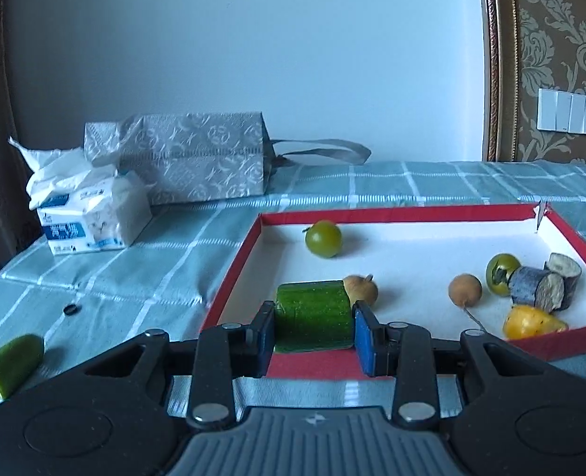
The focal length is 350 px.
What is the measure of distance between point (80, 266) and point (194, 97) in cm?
51.4

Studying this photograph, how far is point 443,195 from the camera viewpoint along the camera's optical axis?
17.74 inches

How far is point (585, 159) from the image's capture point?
59.4cm

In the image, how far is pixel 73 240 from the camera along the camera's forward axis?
0.388 meters

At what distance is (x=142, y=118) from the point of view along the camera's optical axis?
463 millimetres

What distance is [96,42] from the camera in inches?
26.98

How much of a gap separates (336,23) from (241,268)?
59.1cm

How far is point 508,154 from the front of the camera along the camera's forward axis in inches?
24.28

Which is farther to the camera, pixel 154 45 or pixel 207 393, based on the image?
pixel 154 45

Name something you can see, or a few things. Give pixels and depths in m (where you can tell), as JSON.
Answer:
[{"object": "grey patterned bag", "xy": [192, 161], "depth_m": 0.485}, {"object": "yellow fruit", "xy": [532, 323], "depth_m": 0.184}, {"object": "red tray", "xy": [394, 213], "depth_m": 0.351}, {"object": "tissue pack", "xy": [88, 213], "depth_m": 0.369}, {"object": "green round fruit", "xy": [324, 239], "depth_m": 0.325}, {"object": "small black ring", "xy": [71, 309]}]

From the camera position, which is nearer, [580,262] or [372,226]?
[580,262]

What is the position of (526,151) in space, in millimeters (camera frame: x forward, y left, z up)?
(614, -496, 182)

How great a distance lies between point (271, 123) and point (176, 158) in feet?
1.056

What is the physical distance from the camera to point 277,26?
64.8 cm

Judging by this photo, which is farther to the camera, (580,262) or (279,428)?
(580,262)

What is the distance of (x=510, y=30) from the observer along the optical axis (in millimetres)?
500

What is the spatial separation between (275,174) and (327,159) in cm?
9.3

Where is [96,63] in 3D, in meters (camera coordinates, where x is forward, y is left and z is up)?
(0.712, 0.507, 0.433)
